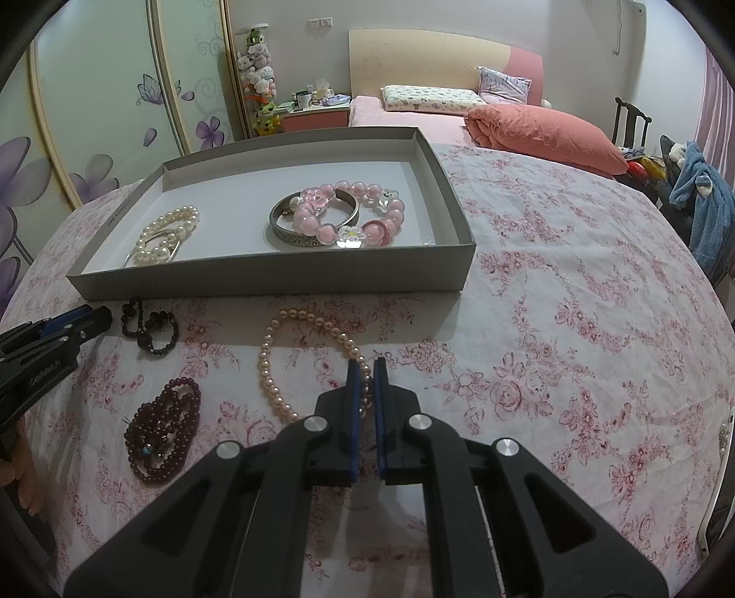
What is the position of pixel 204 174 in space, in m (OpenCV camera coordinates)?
(-0.200, -0.155, 0.282)

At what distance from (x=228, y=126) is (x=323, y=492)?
7.405 ft

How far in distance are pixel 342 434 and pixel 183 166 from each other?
0.369 metres

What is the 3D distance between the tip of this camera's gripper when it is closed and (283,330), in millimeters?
53

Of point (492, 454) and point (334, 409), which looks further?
point (334, 409)

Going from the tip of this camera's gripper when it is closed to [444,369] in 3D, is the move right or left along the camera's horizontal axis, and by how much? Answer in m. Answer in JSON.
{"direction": "right", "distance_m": 0.037}

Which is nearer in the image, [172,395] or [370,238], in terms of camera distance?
[172,395]

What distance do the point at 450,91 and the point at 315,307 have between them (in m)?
2.029

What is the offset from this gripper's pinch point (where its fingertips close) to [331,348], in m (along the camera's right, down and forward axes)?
(-0.018, -0.012, 0.011)

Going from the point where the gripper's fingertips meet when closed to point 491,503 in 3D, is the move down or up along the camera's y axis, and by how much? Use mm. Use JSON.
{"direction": "down", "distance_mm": 19}

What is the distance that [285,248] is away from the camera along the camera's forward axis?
0.187 metres

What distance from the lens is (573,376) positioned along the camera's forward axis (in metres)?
0.119

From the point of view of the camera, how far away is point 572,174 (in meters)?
0.290

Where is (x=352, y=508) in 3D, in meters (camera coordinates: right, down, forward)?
(-0.006, 0.084, 0.091)

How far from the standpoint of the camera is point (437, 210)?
0.198m

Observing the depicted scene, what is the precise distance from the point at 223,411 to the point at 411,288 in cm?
11.9

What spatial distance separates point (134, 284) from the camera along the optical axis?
5.87 inches

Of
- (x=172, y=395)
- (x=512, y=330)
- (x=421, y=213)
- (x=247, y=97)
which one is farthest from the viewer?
(x=247, y=97)

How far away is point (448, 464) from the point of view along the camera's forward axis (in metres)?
0.060

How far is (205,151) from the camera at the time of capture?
0.892ft

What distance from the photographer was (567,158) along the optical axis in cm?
81.7

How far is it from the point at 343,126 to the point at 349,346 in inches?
74.16

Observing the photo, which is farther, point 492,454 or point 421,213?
point 421,213

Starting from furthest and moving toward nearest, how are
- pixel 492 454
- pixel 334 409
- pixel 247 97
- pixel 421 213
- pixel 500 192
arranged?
pixel 247 97, pixel 500 192, pixel 421 213, pixel 334 409, pixel 492 454

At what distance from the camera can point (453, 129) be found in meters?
1.205

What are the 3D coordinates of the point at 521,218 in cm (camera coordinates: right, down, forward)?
(13.3, -7.0, 20.9)

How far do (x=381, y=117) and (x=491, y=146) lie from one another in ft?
2.242
